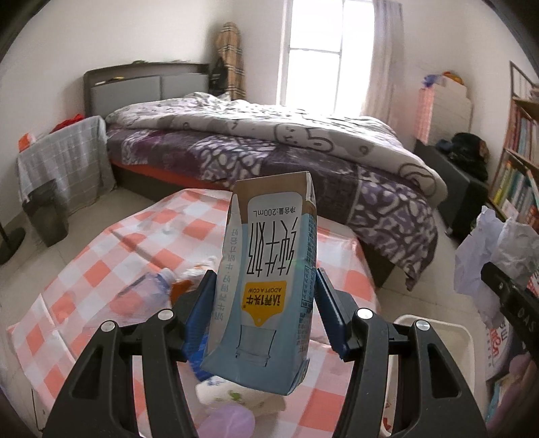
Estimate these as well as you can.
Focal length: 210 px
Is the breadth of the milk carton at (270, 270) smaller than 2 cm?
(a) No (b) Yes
(a)
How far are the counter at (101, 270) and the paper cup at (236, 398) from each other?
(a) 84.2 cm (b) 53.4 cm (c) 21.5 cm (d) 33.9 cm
(d)
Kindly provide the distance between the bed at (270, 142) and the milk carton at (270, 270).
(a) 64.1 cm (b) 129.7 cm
(a)
